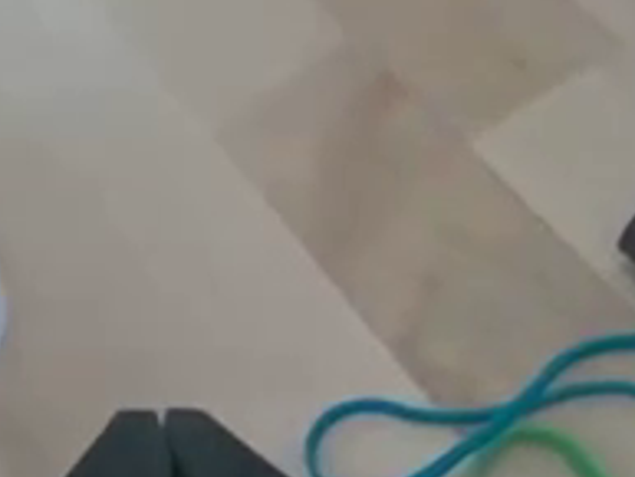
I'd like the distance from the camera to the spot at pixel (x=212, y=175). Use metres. The depth is 0.292 m.
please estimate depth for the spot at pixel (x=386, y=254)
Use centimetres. It's roughly 27.2 cm from the lens.
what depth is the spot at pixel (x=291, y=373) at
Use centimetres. Maybe 25.8 cm.
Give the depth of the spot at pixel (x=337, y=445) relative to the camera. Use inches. Around 9.7 in.
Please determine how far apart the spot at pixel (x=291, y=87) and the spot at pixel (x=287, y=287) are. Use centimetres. That's roughly 6.4 cm.
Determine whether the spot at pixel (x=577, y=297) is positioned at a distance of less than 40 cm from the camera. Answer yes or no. yes
